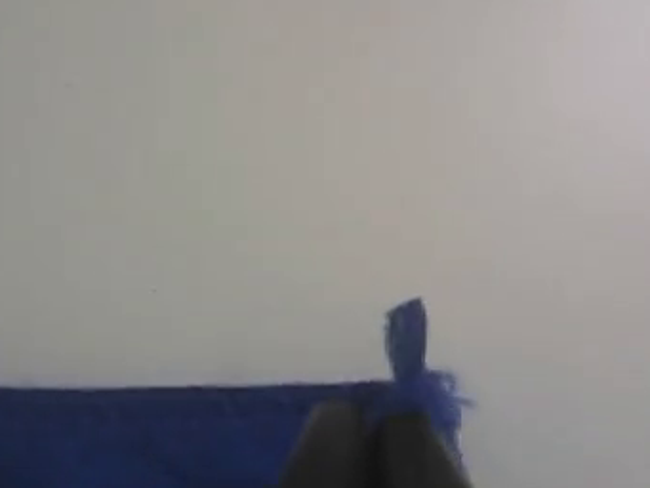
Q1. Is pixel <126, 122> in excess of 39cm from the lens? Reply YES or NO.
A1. NO

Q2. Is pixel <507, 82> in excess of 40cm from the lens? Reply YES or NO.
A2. NO

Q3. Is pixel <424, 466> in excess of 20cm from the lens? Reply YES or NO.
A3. NO

